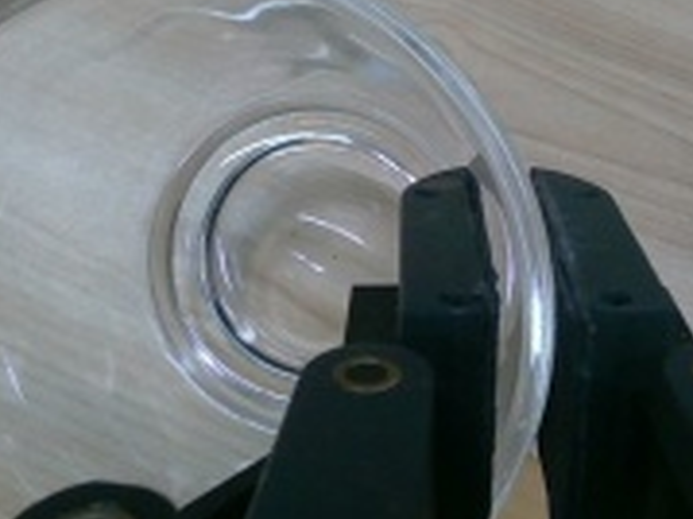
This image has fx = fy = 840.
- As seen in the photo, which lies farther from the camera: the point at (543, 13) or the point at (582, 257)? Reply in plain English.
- It's the point at (543, 13).
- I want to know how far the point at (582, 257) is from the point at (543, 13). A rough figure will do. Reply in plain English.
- About 12 centimeters apart.
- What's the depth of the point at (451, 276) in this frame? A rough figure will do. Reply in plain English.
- I'd say 8 centimeters.
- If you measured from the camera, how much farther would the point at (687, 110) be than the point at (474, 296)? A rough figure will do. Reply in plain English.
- Around 10 centimeters, I think.
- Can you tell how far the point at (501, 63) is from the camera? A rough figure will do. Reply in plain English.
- Its depth is about 19 centimeters.
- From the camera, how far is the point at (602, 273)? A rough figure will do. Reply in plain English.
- Roughly 8 centimeters.
